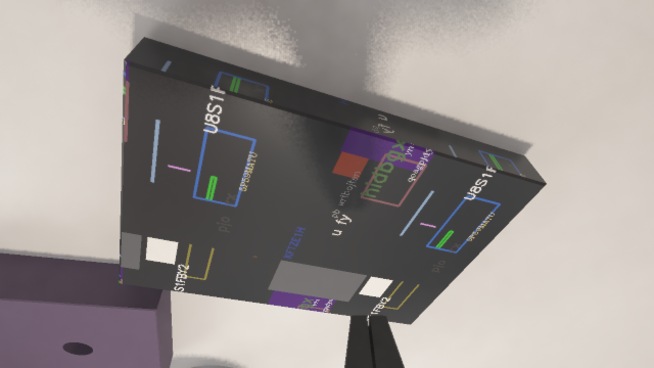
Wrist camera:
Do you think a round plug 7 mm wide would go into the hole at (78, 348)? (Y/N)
Y
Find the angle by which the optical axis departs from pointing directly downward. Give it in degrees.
41
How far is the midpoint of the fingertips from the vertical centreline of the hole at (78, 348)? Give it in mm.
144
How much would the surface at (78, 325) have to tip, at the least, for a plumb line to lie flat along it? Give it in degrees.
90
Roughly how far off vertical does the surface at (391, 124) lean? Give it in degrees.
0
